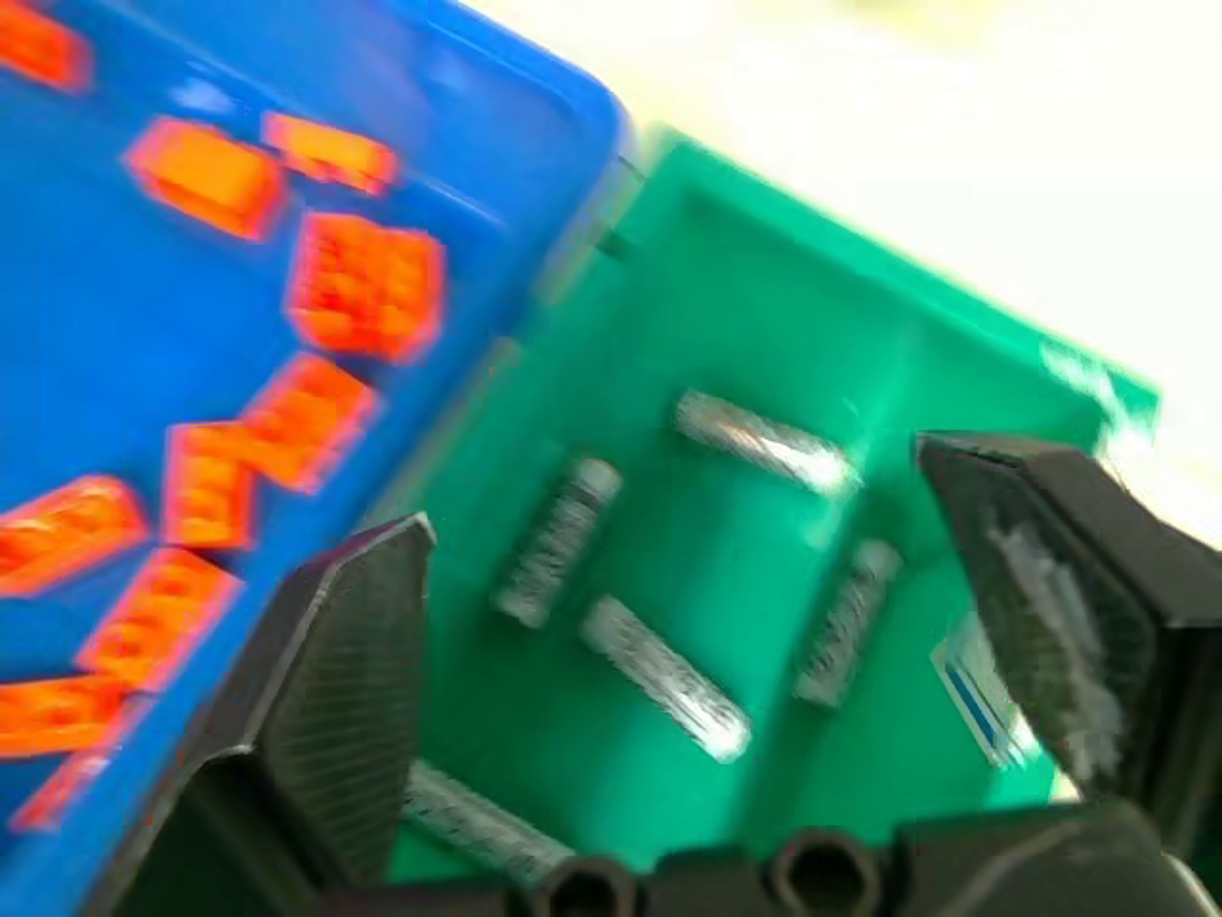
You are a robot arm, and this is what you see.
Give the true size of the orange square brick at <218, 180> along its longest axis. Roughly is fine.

2 in.

